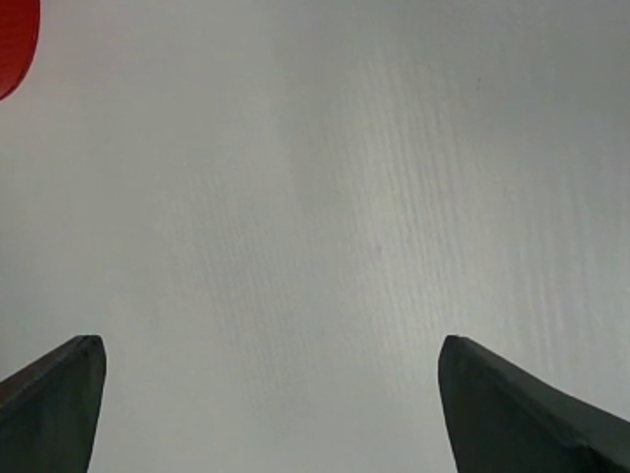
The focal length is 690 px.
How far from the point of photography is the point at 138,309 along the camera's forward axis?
31.6 cm

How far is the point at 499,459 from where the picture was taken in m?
0.111

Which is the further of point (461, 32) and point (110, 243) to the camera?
point (110, 243)

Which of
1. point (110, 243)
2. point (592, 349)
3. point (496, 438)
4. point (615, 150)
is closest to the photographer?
point (496, 438)

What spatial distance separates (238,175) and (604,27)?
136 millimetres

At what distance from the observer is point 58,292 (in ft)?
1.104

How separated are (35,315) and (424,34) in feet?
0.811

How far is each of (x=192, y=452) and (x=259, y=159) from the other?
159mm

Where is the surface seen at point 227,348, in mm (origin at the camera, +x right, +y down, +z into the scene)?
(-39, 49, 300)

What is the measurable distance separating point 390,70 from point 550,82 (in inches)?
1.98

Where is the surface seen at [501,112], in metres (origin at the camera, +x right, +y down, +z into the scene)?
(0.058, -0.038, 0.218)

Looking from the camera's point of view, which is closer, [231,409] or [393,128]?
[393,128]

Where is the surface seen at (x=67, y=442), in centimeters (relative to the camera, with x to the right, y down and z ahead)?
(-4.5, 3.7, 11.9)

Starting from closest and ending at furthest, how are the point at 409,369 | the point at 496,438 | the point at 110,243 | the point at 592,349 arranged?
the point at 496,438
the point at 592,349
the point at 409,369
the point at 110,243

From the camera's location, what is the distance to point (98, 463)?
369mm

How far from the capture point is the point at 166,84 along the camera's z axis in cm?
26.9

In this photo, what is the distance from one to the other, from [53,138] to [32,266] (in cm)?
7.3

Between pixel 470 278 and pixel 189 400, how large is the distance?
154 mm

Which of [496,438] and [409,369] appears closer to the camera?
[496,438]

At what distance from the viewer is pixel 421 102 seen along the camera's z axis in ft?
0.747

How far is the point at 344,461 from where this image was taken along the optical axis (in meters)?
0.292

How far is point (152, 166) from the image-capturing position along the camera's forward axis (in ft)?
0.935

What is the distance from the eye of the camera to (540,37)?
0.677ft
